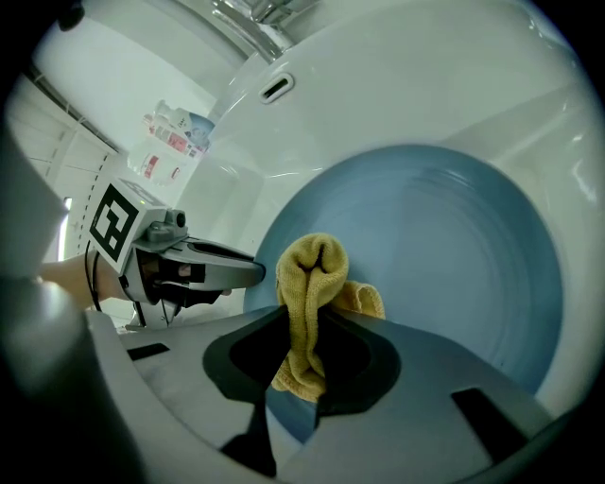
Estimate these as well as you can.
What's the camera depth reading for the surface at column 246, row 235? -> 0.25 m
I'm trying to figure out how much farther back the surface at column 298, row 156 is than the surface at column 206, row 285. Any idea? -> 0.06 m
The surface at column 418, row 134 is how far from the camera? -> 0.08 m
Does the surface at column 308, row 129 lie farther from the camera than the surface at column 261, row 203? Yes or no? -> no
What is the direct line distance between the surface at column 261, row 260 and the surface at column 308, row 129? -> 0.16 m
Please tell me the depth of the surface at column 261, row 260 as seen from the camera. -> 0.17 m
